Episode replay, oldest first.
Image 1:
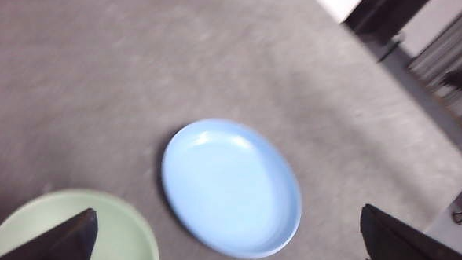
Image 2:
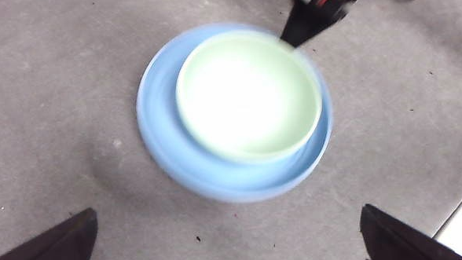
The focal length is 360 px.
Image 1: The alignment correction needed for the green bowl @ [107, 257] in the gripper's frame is 12.4 centimetres left and 17.4 centimetres down.
